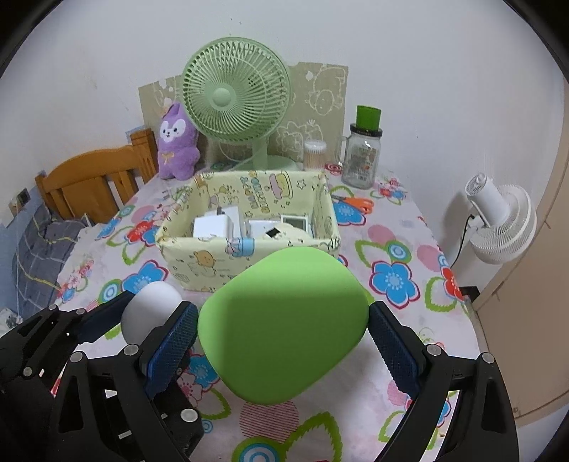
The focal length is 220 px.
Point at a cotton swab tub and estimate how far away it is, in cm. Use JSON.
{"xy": [315, 155], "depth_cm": 49.0}
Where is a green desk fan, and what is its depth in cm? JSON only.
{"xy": [231, 100], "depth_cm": 29.6}
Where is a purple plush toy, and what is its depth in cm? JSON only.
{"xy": [176, 142], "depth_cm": 46.7}
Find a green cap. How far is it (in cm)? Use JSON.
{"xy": [368, 118], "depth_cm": 36.6}
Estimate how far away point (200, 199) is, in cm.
31.4
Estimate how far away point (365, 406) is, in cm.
16.5
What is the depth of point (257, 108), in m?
0.308
